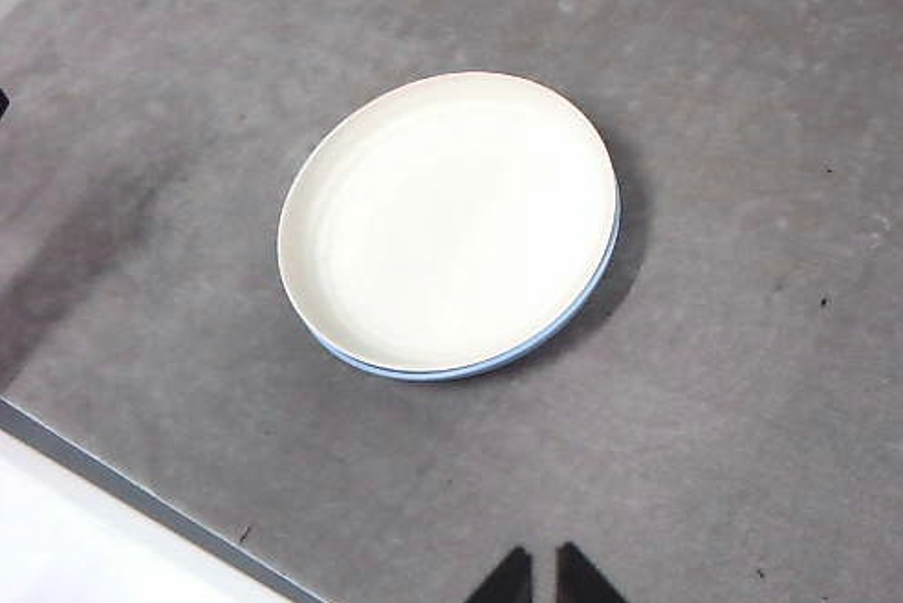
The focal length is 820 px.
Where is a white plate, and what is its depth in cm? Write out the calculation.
Pixel: (446, 231)
Edges: (293, 304), (604, 148)
Span in pixels = √((604 - 293)² + (304 - 148)²) = 348 px
Actual span ≈ 20.0 cm
Depth = focal length · actual span / span in pixels = 820 · 20.0 / 348 = 47.1 cm
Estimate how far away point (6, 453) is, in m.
0.509
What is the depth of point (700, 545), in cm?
38.9
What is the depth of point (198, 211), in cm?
57.3
